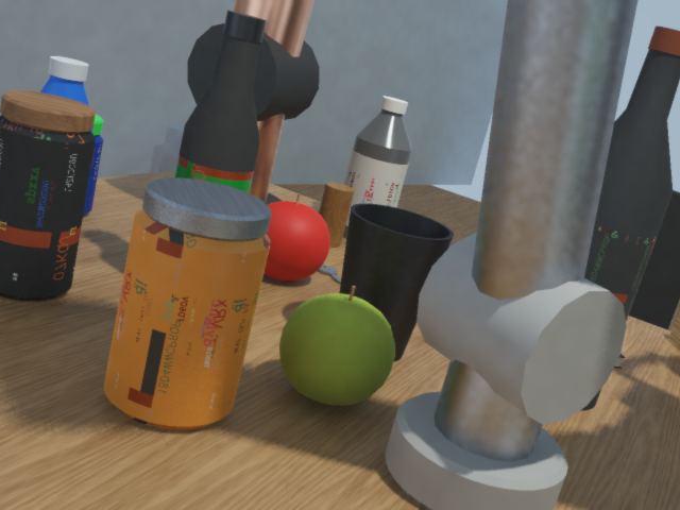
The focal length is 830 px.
Input: With the spot at 545,476 as zero, what's the depth of the spot at 366,138?
(A) 0.34 metres
(B) 0.48 metres
Output: (B)
Input: the camera and the jar located at 35,196 less than 1 metre apart?
(A) No
(B) Yes
Output: (B)
Input: How far is the jar located at 35,196 located from the bottle located at 379,157?
(A) 0.29 metres
(B) 0.45 metres
Output: (B)
Input: Estimate how far the spot at 366,138 lies from the spot at 242,142 in the physical scene.
(A) 0.33 metres
(B) 0.09 metres
(C) 0.14 metres
(D) 0.21 metres
Output: (A)
Input: camera to the spot at 172,389 distance pls
(A) 0.32 metres
(B) 0.48 metres
Output: (B)
Input: Estimate the true distance between the spot at 669,74 and the spot at 251,210.
(A) 0.16 metres
(B) 0.23 metres
(C) 0.34 metres
Output: (C)
